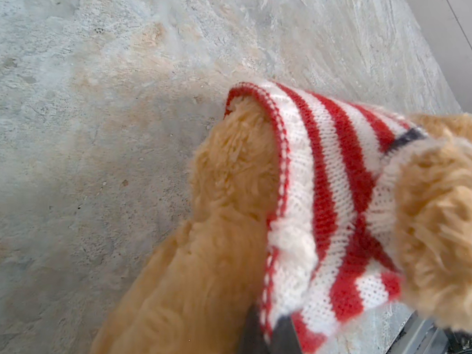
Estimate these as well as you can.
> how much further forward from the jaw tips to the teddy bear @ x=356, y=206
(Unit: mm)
20 mm.
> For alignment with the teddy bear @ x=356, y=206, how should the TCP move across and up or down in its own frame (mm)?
It's 31 mm right and 25 mm up in the gripper's frame.
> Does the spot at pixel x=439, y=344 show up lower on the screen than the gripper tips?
Yes.
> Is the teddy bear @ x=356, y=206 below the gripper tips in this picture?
No.
